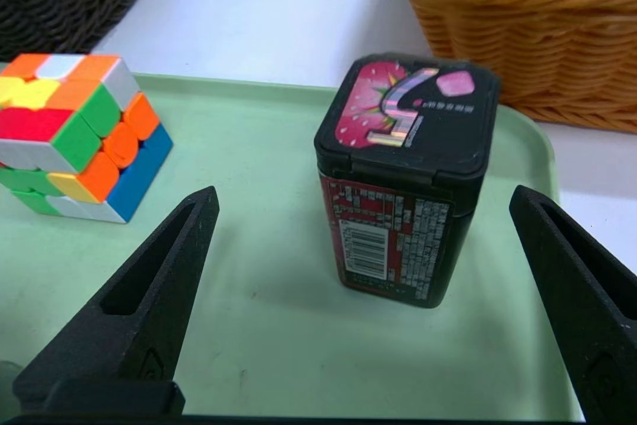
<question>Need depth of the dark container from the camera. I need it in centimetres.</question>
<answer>9.5</answer>
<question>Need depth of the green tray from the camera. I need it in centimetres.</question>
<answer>15.6</answer>
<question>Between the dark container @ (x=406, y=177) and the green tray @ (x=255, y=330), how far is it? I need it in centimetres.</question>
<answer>9.6</answer>
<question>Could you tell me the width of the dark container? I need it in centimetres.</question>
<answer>4.3</answer>
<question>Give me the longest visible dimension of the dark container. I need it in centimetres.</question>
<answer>8.8</answer>
